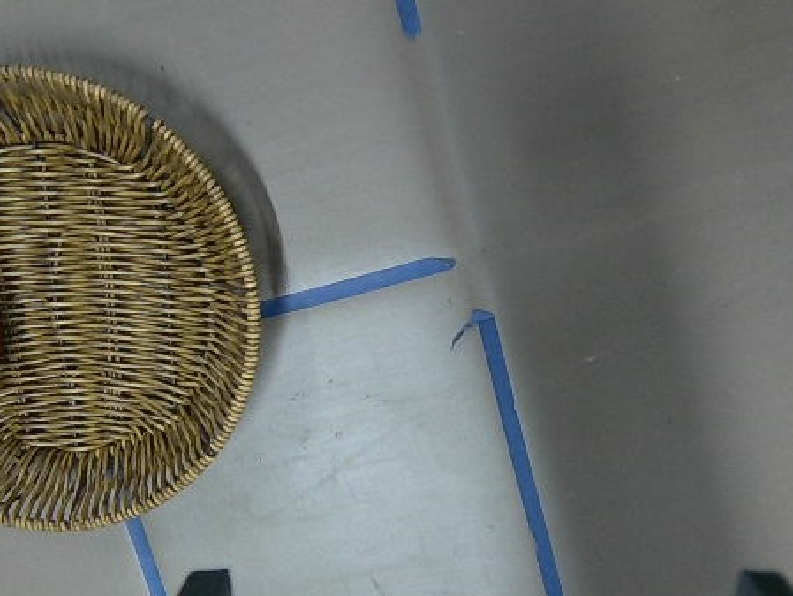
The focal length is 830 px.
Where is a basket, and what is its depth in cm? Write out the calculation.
Position in the image: (27, 184)
Edges: (44, 71), (44, 527)
Size in pixels = 527 - 71 = 456 px
Physical size: about 25.0 cm
Distance from the camera = focal length * physical size / size in pixels = 830 * 25.0 / 456 = 45.5 cm
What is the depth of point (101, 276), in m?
0.47
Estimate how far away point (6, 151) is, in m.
0.45
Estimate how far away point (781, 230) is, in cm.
44.4
